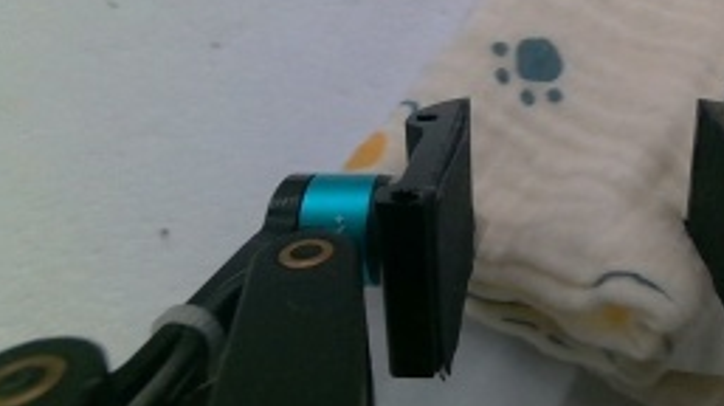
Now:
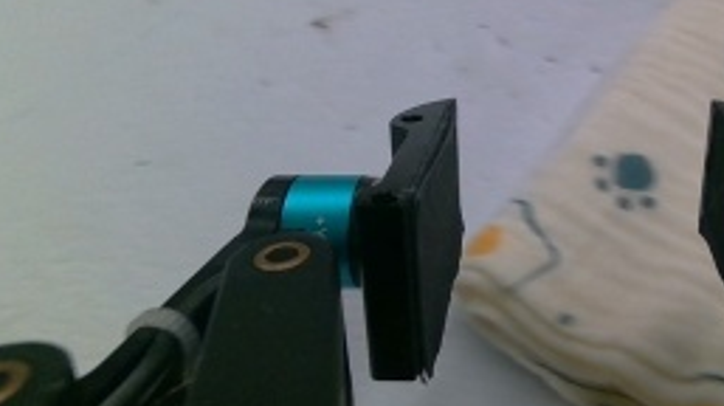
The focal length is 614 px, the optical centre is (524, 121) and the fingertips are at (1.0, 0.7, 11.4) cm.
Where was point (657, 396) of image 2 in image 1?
[563, 307]
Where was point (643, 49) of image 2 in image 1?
out of view
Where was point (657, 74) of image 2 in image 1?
out of view
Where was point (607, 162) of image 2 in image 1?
[507, 49]
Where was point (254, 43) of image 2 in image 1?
out of view
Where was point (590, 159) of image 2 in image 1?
[488, 47]
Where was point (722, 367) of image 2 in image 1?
[625, 263]
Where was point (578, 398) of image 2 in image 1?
[483, 314]
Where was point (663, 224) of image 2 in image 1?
[571, 120]
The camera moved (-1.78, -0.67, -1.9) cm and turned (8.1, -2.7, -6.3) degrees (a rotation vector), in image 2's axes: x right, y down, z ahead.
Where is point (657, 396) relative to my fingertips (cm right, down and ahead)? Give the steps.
Same point in image 1: (563, 307)
Lens distortion: small
Corrected for the turn = (563, 307) rotated by (-8.1, 2.7, 6.3) degrees = (568, 412)
Shift in x = 568 − 657 = -89 px
Pixels from centre = 568 − 524 = 44 px
Depth = (focal length × move right − pixels from centre × move ahead) / shift = (614 × (-1.78) − 44 × (-1.9)) / (-89) = (-1092.92 − (-83.6)) / (-89) = -1009.32 / (-89) = 11.3 cm
Right of the camera = (x − centre x) × depth / focal length = (657 − 524) × 11.3 / 614 = 2.4 cm
Down from the camera = (y − centre y) × depth / focal length = (396 − 121) × 11.3 / 614 = 5.1 cm
Offset = (right, down, depth) − fingertips = (2.4, 5.1, 11.3) − (1.0, 0.7, 11.4) = (1.4, 4.4, -0.1) cm
Would closing now pinch that exact spot? no
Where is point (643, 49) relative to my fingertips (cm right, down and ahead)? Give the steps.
Same point in image 1: out of view, so can't triangulate
Estimated depth ≈ 17.7 cm
Right of the camera = (x − centre x) × depth / focal length = (643 − 524) × 17.7 / 614 = 3.4 cm
Down from the camera = (y − centre y) × depth / focal length = (49 − 121) × 17.7 / 614 = -2.1 cm
Offset = (right, down, depth) − fingertips = (3.4, -2.1, 17.7) − (1.0, 0.7, 11.4) = (2.4, -2.8, 6.3) cm
Would closing now pinch that exact spot? no
